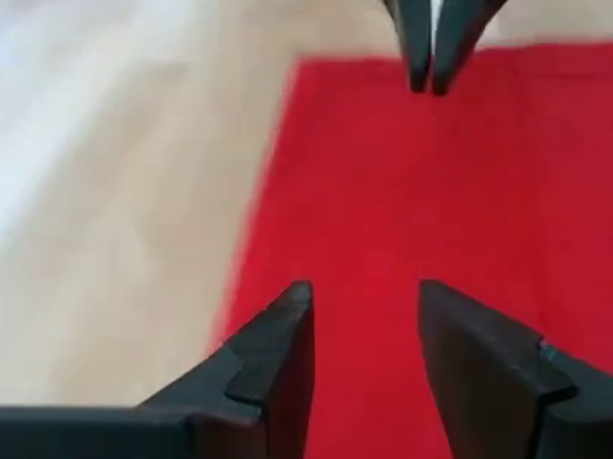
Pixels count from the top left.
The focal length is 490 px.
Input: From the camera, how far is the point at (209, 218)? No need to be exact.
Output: 22 cm
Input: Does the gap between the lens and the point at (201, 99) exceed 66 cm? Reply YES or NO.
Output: NO
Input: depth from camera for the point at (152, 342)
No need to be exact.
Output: 19 cm
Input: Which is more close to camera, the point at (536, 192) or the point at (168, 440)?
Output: the point at (168, 440)
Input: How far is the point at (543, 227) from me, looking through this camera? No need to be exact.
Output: 19 cm
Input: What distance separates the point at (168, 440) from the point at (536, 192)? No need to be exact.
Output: 19 cm
